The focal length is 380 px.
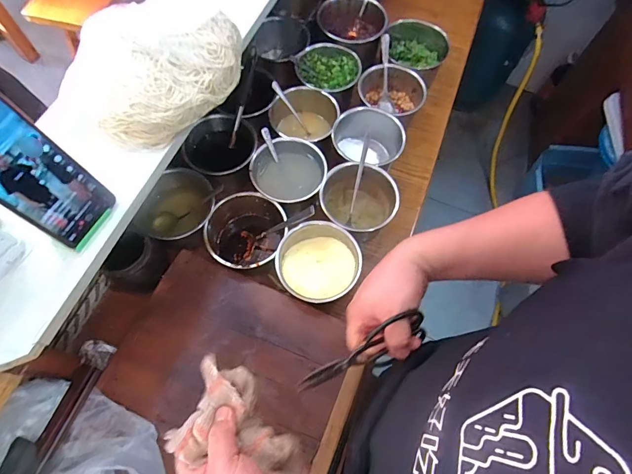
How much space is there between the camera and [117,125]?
44.3cm

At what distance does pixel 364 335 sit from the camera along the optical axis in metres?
0.438

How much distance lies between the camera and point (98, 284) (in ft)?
2.060

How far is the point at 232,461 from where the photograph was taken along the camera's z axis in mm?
345

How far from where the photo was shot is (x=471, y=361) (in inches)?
10.53

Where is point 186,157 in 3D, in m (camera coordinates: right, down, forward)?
(-0.223, -0.138, 0.658)

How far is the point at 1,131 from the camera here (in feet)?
1.113

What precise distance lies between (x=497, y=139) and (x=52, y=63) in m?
2.108

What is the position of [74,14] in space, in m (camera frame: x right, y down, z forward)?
(-0.906, -0.835, 1.427)

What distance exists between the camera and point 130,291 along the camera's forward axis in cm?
63.7

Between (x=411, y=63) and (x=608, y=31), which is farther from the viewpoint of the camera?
(x=608, y=31)

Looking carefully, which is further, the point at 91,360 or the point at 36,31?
the point at 36,31

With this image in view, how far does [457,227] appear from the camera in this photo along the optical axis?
42.8 centimetres

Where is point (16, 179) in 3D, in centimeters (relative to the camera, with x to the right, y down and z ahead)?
(-28.1, -5.4, 35.7)

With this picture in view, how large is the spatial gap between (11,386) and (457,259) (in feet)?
1.798

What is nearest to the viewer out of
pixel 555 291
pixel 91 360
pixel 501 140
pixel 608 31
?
pixel 555 291

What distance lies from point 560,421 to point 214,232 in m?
0.529

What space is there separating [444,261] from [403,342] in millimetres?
102

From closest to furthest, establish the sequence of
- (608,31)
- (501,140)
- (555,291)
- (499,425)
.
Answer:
(499,425)
(555,291)
(608,31)
(501,140)

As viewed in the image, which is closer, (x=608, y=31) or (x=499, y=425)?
(x=499, y=425)

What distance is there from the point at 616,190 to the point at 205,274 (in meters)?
0.534

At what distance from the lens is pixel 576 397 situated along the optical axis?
0.625ft

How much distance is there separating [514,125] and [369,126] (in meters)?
1.249
